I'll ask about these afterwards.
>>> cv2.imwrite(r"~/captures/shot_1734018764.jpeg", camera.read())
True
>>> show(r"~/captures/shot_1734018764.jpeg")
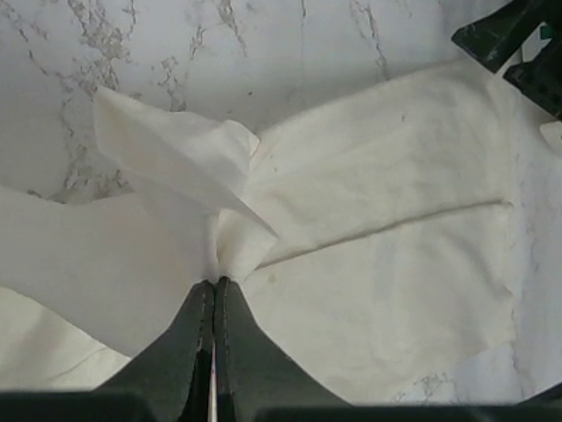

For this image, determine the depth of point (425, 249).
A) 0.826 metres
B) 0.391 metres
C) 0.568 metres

C

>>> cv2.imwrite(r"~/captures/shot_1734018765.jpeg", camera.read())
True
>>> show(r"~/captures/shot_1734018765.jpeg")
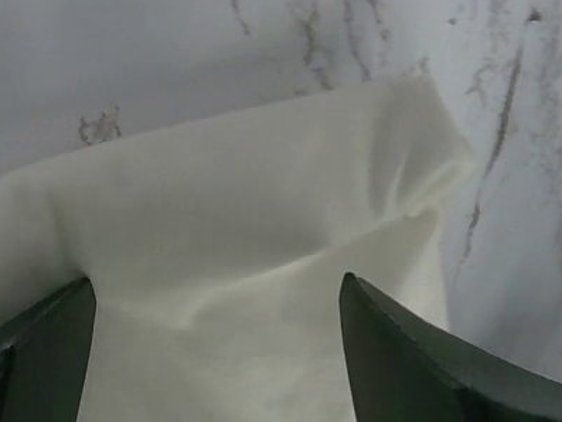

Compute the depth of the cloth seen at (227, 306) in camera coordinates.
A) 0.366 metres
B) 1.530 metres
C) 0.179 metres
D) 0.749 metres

C

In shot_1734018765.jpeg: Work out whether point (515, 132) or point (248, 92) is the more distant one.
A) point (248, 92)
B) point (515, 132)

B

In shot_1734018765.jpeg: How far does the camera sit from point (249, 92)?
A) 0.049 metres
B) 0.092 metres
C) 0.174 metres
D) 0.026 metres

C

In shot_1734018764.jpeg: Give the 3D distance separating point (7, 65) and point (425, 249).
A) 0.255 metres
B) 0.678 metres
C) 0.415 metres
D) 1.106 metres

C

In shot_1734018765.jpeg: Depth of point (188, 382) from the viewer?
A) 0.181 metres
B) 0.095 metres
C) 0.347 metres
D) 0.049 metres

A

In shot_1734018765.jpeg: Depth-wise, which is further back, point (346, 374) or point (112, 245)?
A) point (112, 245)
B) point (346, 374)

B

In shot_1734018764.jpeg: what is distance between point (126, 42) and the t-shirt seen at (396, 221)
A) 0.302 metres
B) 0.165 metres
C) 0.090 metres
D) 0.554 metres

A

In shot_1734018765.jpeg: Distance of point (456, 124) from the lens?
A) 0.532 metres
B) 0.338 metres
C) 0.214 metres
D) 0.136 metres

C

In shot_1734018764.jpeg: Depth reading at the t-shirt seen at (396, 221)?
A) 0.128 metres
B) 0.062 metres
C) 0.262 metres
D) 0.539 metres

D

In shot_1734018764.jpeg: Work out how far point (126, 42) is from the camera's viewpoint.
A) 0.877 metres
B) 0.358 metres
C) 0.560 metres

B

